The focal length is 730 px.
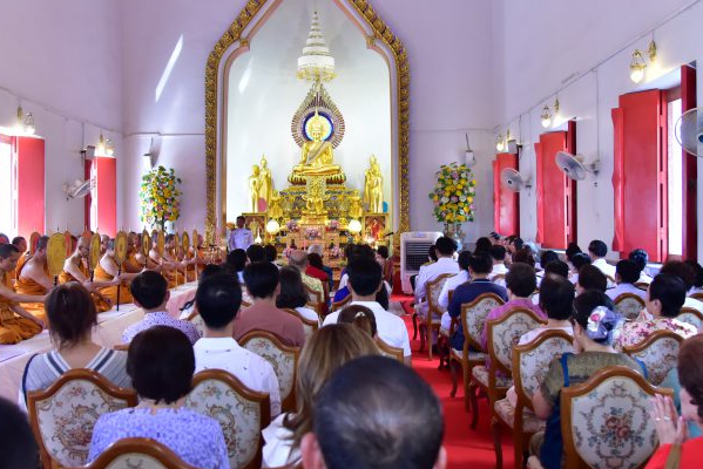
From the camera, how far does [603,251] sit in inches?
265

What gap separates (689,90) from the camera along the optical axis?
6.00 meters

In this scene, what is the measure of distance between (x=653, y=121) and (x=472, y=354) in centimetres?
309

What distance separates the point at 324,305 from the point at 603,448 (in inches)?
147

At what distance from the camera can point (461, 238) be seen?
43.4 feet

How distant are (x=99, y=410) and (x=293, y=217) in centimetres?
1155

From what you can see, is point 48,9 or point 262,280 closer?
point 262,280

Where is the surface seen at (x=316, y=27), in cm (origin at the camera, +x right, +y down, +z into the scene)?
(-70, -410, 1428)

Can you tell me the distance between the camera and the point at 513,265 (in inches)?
187

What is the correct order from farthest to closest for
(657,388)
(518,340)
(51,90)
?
(51,90) > (518,340) > (657,388)

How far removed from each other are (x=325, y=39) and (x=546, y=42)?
625 cm

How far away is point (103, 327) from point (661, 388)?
499 centimetres

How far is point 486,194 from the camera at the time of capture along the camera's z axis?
13.8 m

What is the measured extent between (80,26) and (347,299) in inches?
352

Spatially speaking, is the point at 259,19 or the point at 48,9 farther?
the point at 259,19

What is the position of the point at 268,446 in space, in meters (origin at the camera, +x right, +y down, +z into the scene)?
(-0.25, 0.63, 2.20)

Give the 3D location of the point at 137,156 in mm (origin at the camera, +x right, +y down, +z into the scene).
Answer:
(-4094, -1496, 13824)

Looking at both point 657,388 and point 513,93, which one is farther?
point 513,93

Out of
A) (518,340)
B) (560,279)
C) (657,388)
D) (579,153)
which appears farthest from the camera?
(579,153)

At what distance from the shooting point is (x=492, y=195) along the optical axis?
13795 millimetres

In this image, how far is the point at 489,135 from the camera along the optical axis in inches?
545

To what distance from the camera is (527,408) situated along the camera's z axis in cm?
382

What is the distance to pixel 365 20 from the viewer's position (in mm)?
13508
